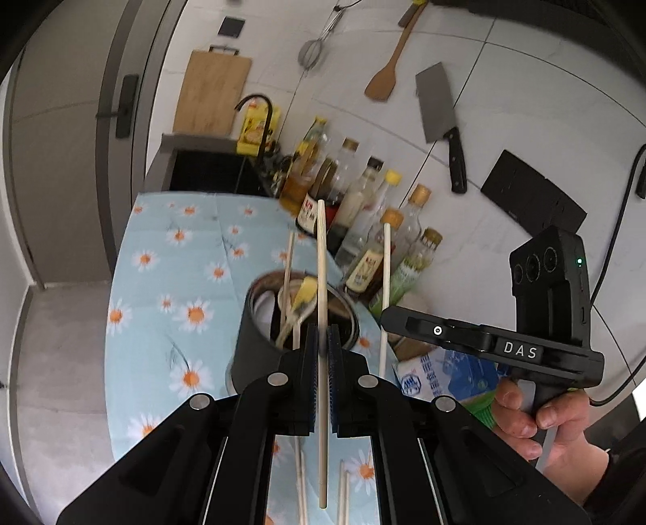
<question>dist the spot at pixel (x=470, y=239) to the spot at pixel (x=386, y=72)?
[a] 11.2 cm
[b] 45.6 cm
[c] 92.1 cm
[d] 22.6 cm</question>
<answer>b</answer>
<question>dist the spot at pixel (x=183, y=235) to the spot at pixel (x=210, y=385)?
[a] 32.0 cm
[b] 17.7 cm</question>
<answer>a</answer>
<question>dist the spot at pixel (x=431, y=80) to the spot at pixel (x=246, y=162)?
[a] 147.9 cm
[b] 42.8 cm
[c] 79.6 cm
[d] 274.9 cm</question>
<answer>c</answer>
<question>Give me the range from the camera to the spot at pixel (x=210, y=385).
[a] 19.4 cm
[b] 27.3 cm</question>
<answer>b</answer>
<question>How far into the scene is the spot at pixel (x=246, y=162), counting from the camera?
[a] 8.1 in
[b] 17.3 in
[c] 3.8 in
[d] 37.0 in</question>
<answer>d</answer>
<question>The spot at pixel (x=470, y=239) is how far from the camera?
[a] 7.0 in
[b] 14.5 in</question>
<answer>b</answer>
